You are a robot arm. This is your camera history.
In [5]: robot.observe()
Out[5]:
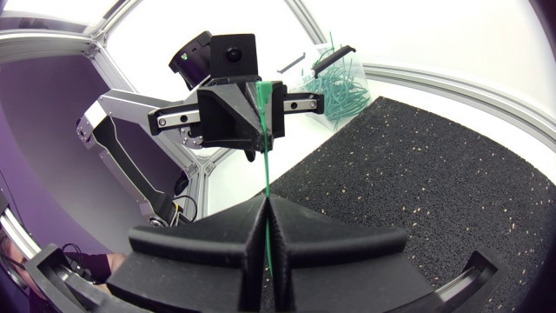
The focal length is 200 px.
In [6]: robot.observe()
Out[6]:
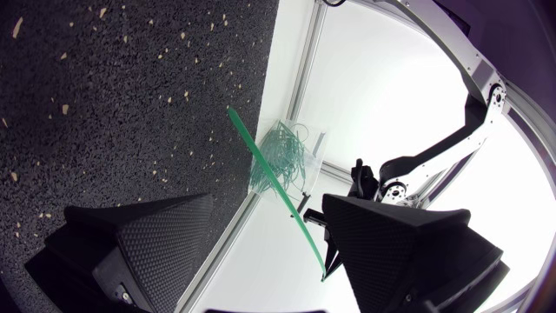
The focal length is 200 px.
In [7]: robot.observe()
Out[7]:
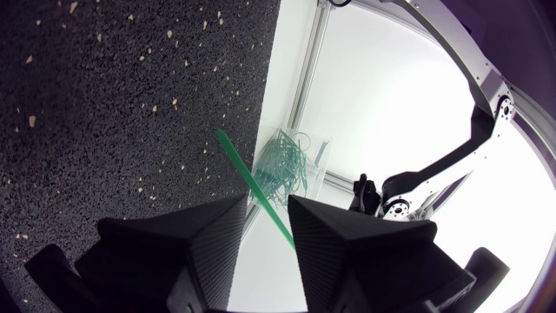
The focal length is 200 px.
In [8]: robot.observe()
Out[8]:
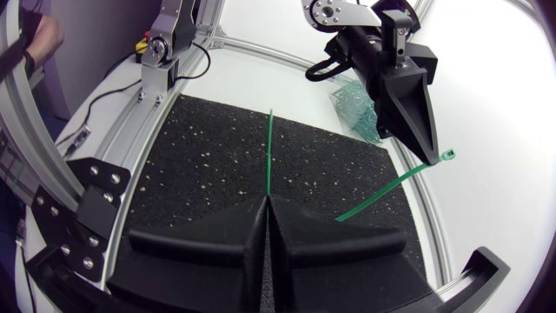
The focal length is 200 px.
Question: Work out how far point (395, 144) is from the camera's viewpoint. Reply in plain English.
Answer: The picture puts point (395, 144) at a depth of 59.5 cm.

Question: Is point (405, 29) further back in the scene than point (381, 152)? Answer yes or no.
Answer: No

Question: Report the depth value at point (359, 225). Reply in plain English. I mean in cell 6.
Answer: The depth of point (359, 225) is 6.6 cm.

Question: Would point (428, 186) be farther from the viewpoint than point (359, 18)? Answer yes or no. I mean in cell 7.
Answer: No

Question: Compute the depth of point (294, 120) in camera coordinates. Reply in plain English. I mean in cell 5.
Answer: The camera is separated from point (294, 120) by 66.8 cm.

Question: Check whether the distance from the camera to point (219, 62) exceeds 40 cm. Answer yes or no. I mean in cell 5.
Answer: No

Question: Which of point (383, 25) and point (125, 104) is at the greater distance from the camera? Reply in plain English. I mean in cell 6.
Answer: Of point (383, 25) and point (125, 104), the one sitting further away is point (383, 25).

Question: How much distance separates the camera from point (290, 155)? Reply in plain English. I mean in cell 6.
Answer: The range from the camera to point (290, 155) is 51.3 cm.

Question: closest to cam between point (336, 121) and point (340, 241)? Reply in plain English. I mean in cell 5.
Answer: Of point (336, 121) and point (340, 241), the lower depth value goes to point (340, 241).

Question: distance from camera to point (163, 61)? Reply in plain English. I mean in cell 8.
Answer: Point (163, 61) is at a depth of 27.8 cm.

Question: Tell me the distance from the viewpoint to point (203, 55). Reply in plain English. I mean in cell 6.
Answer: Point (203, 55) has a depth from the camera of 16.8 cm.

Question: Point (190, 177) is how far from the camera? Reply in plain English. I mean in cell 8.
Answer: Point (190, 177) has a depth from the camera of 27.6 cm.

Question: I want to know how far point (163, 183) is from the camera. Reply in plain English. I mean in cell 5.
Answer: Point (163, 183) has a depth from the camera of 169.4 cm.

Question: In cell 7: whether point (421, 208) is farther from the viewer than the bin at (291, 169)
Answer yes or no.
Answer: Yes

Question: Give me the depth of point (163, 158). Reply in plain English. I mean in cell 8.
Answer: The distance from the camera to point (163, 158) is 27.8 cm.

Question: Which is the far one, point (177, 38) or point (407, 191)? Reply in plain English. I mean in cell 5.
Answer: Checking point (177, 38) against point (407, 191), the farther from the camera turns out to be point (177, 38).

